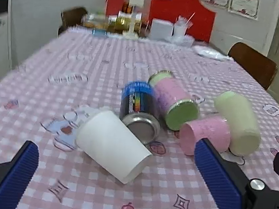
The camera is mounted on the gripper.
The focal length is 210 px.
Q1. The white paper cup at (112, 145) width? Answer in a sentence.
A1. The white paper cup at (112, 145) measures 5.9 centimeters across.

Q2. I want to know how far the green lid at (182, 116) is from the camera. Answer in a sentence.
A2. Relative to the camera, the green lid at (182, 116) sits at a depth of 34.8 centimeters.

Q3. Out of the cream cup at (240, 120) and the white paper cup at (112, 145), which one is the farther away? Answer in a sentence.
A3. Comparing how far the cream cup at (240, 120) and the white paper cup at (112, 145) are from the camera, the farther is the cream cup.

Q4. Whats the length of the white paper cup at (112, 145)
Answer in a sentence.
A4. End to end, the white paper cup at (112, 145) spans about 9.6 centimeters.

Q5. What's the spatial distance between the black-and-blue jar at (139, 104) and the cream cup at (240, 120)? Answer in a sentence.
A5. The 3D distance between the black-and-blue jar at (139, 104) and the cream cup at (240, 120) comes to 18.8 centimeters.

